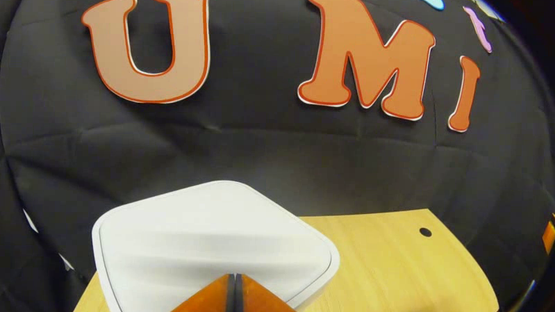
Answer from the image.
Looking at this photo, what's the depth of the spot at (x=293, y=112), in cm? It's about 47.9 cm away.
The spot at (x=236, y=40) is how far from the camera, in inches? The depth is 14.9 in.
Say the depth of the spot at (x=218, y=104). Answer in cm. Approximately 44.1 cm.
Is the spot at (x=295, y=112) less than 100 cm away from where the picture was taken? yes
